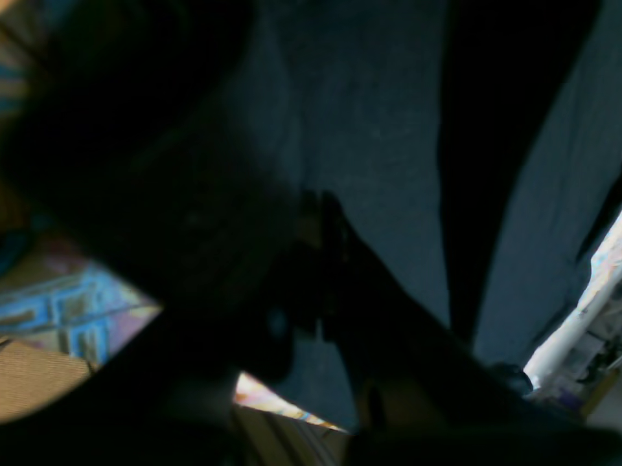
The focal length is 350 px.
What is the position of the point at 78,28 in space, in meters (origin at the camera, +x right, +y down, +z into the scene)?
(-0.044, -0.038, 0.065)

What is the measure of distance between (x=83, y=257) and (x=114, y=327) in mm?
25

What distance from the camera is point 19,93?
0.065 metres

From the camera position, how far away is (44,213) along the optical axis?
0.072 m

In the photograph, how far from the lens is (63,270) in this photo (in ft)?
0.272

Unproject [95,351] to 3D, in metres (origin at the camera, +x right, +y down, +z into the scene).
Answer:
(-0.061, 0.034, 0.097)

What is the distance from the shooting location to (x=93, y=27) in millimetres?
65

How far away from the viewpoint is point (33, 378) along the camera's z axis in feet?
2.893

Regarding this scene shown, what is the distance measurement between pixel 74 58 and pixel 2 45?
0.012 m

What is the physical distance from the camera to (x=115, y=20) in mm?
65

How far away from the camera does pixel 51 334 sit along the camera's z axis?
89mm

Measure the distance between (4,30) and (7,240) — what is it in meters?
0.042

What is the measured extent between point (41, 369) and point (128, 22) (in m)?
1.128

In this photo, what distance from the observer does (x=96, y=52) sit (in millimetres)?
64

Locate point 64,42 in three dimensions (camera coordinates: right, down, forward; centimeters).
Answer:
(-4.6, -3.6, 6.5)

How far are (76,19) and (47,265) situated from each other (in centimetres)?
5.3

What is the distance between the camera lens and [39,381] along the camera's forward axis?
895 mm

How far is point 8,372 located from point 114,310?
1065mm
